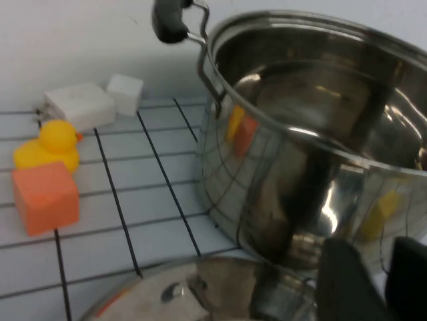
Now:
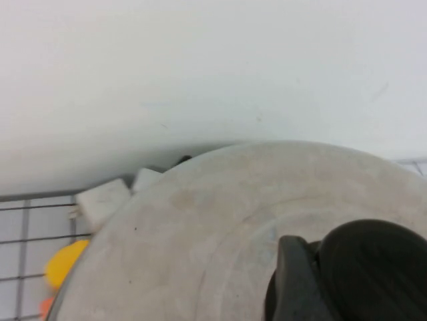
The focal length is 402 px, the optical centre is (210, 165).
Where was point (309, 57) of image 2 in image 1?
out of view
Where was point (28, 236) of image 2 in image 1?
out of view
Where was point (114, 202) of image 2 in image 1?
[88, 99]
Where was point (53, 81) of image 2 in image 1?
out of view
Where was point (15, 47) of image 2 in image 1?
out of view
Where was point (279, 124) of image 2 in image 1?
hidden
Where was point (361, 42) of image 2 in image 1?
out of view
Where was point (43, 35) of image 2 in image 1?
out of view
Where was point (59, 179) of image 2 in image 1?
[19, 87]
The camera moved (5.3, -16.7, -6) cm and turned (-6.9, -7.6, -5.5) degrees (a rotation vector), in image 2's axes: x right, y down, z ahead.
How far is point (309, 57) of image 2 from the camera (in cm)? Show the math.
Match in image 1: out of view, so can't triangulate
Estimated depth: about 42.2 cm
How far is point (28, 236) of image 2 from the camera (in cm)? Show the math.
Match in image 1: out of view, so can't triangulate
Estimated depth: about 45.5 cm
